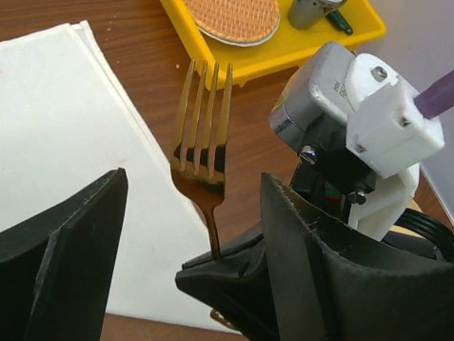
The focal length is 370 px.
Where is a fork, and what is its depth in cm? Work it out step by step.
Pixel: (197, 167)
Opposite edges: (170, 156), (224, 160)
Size in pixels = sqrt((224 - 170)^2 + (160 - 156)^2) = 54 px
True size ≈ 2.3 cm
Depth = focal length * true size / size in pixels = 370 * 2.3 / 54 = 15.8 cm
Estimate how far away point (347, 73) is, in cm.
11.9
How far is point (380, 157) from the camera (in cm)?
9.6
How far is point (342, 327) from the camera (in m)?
0.062
